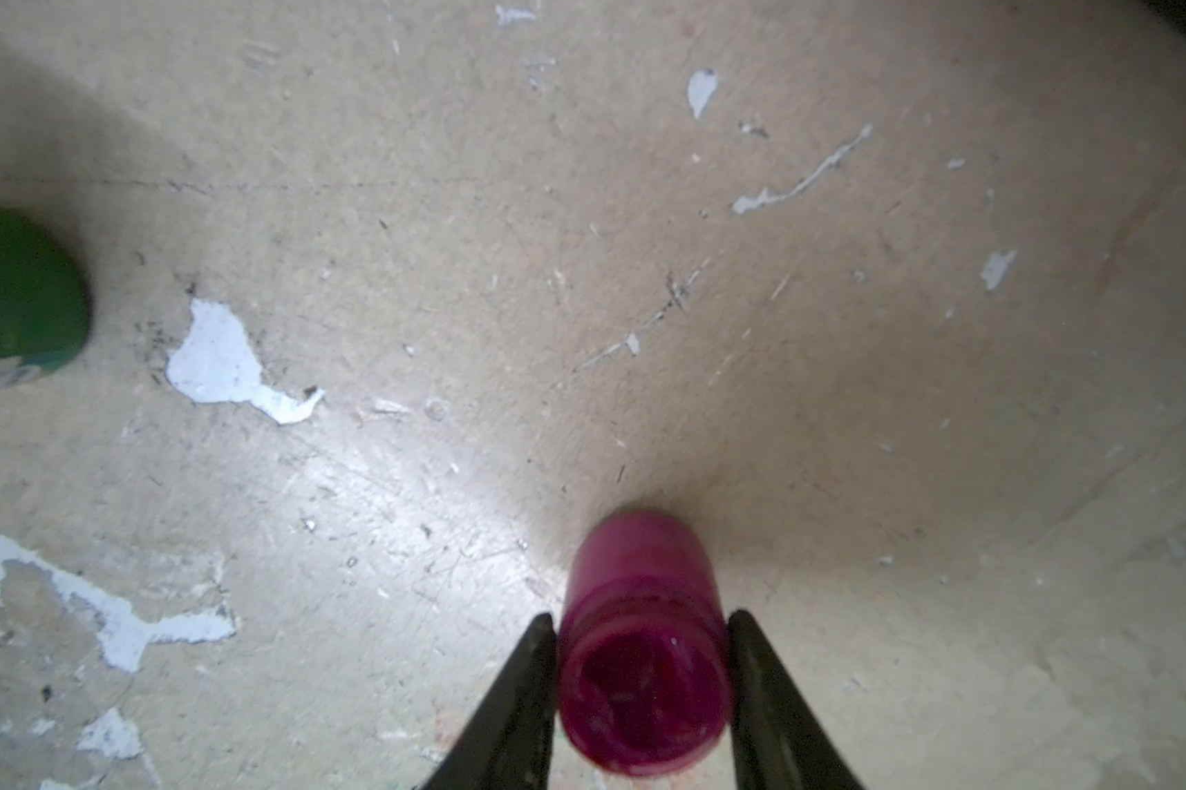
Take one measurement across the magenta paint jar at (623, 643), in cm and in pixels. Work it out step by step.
Real size ≈ 2.9 cm
Endpoints: (559, 643), (727, 643)
Size in pixels = 727 - 559 = 168 px
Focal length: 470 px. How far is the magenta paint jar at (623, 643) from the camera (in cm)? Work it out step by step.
Distance from the camera = focal length × real size / size in pixels = 470 × 2.9 / 168 = 8.1 cm
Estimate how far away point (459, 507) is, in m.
0.106
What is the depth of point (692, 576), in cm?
8.8
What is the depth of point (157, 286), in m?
0.094
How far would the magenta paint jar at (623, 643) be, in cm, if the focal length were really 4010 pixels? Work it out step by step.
Distance from the camera = focal length × real size / size in pixels = 4010 × 2.9 / 168 = 69.2 cm
